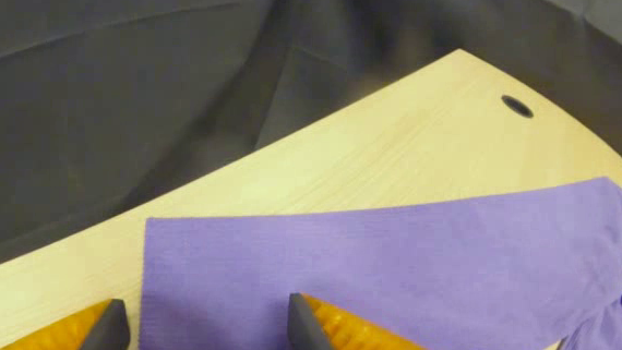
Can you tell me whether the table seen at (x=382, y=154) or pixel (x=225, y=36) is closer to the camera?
The table seen at (x=382, y=154).
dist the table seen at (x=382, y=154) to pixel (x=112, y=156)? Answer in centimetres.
57.2 cm.
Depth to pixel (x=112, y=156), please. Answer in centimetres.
62.2 cm.
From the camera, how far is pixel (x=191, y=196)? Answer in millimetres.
195 mm.
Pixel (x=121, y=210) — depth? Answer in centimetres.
73.0 cm.
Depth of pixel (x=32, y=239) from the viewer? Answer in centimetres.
56.0 cm.
